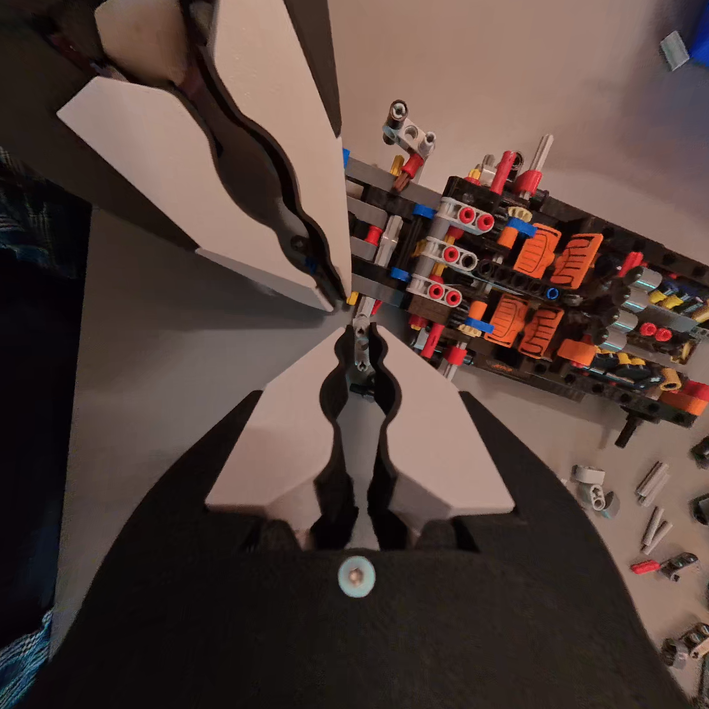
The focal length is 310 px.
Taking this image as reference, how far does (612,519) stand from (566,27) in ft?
0.913

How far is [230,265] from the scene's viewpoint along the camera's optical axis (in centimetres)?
11.4

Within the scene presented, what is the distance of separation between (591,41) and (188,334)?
266 mm

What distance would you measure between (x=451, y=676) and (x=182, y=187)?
0.399ft

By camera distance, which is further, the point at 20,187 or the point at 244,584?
the point at 20,187

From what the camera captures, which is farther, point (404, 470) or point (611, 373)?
point (611, 373)

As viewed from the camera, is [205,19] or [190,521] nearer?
[190,521]

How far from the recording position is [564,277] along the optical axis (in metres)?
0.137

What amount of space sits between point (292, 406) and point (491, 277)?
0.327 ft

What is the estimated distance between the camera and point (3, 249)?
150mm

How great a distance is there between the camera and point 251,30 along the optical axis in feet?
0.275

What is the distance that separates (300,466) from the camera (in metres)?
0.071

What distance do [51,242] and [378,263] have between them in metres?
0.164

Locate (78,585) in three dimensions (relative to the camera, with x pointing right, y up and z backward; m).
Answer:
(-0.144, -0.121, -0.164)

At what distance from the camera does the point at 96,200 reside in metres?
0.086

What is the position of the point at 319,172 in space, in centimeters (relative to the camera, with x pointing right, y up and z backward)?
(-1.2, 6.2, -11.0)

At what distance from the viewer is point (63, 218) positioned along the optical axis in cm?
16.2

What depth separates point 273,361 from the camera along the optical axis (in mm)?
167

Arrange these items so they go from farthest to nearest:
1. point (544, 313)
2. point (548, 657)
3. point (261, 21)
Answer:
point (544, 313), point (261, 21), point (548, 657)

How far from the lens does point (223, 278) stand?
0.163m

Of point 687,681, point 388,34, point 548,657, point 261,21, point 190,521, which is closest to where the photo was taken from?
point 548,657

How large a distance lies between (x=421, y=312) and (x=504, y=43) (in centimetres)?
15.7

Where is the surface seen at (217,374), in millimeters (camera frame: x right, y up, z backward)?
(-71, -11, -165)
